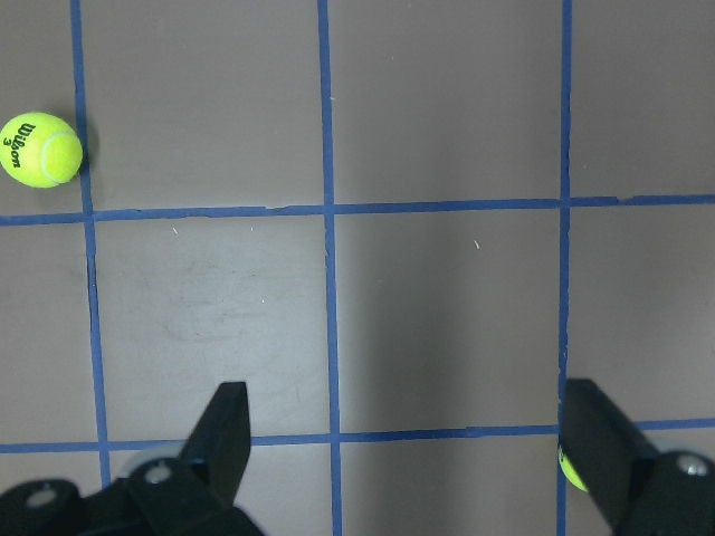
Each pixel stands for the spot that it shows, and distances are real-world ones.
Measured point to point, the point at (391, 444) and the point at (141, 480) are 47.7cm apart.
From the viewpoint of this photo, the point at (142, 249) is 51.8cm away.
From where the picture was taken, the point at (327, 229) is about 52.4cm away.
The depth of the point at (391, 444) is 54.4cm.
Seen from the camera, the point at (207, 265) lies at a depth of 52.2cm.
Depth comparison of the point at (403, 175) and the point at (141, 480): the farther is the point at (403, 175).
Relative to the camera, the point at (399, 231) sits at a depth of 52.6cm.
In the real scene, the point at (207, 265) and the point at (142, 249) are separated by 6.5cm, point to point.
